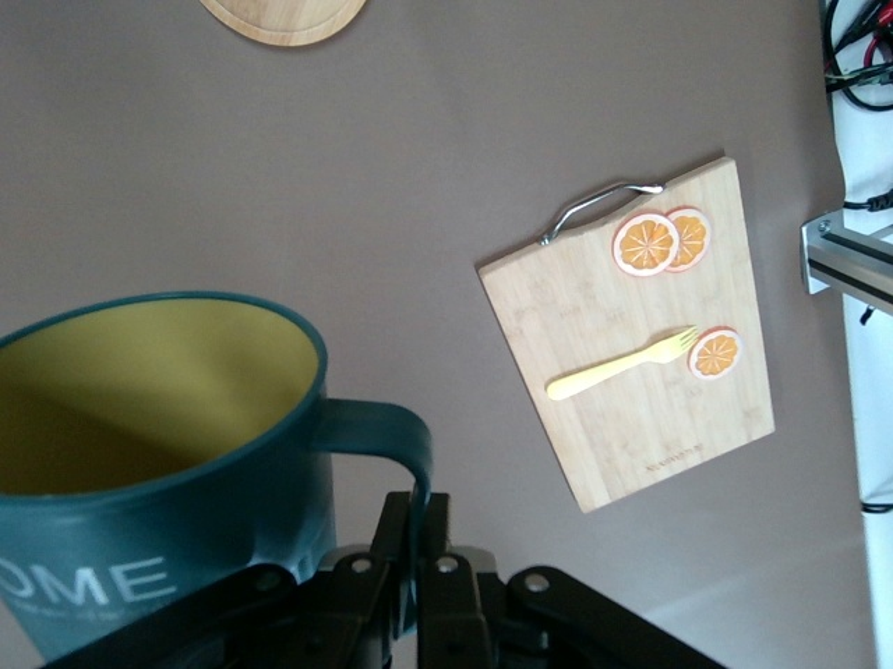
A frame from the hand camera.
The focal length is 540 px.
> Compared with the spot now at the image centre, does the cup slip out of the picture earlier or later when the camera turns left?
Later.
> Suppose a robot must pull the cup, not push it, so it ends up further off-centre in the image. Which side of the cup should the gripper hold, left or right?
Left.
